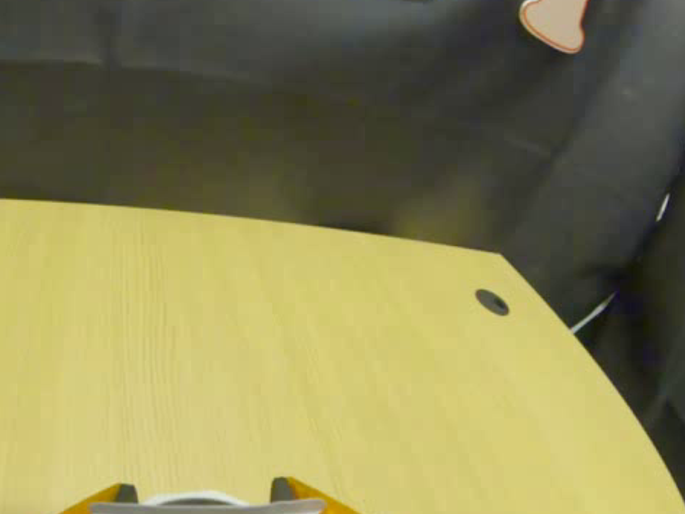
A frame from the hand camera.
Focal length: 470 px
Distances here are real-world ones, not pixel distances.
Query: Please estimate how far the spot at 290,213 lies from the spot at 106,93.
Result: 30.1 centimetres
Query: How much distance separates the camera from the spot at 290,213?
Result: 62.8 centimetres
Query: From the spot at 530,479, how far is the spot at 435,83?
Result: 55.3 centimetres
